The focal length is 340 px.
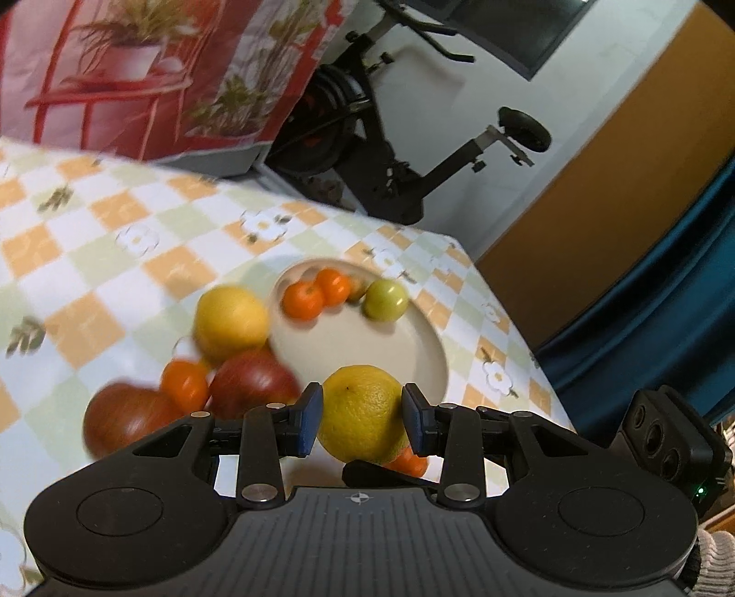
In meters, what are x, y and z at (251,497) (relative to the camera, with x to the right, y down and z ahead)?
(-0.022, 0.038, 0.060)

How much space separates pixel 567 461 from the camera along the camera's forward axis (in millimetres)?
64

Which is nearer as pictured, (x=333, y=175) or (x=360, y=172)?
(x=360, y=172)

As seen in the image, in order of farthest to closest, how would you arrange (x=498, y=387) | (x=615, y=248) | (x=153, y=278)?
(x=615, y=248) > (x=498, y=387) > (x=153, y=278)

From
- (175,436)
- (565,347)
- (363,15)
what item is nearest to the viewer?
(175,436)

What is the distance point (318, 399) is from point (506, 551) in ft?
0.328

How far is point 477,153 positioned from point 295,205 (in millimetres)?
852

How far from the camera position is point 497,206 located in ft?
4.422

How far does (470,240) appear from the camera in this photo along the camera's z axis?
1.472 m

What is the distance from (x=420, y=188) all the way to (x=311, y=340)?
1.019m

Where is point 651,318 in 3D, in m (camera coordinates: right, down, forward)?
(0.679, 0.019, 0.590)

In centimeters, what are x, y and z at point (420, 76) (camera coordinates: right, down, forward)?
(25.7, -100.1, 120.8)

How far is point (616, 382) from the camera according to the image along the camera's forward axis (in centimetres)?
59.2

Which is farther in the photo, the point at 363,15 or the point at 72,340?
the point at 363,15

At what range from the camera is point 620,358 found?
62.2 cm

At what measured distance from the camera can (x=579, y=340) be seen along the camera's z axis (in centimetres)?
84.4

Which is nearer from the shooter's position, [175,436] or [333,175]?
[175,436]

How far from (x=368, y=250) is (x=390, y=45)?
1305mm

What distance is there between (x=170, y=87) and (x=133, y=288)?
28.62 inches

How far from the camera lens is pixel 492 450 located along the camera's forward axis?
9.6cm

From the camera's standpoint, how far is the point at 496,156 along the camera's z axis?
1.248m

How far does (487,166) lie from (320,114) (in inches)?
27.90

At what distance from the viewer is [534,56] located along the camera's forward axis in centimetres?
100.2
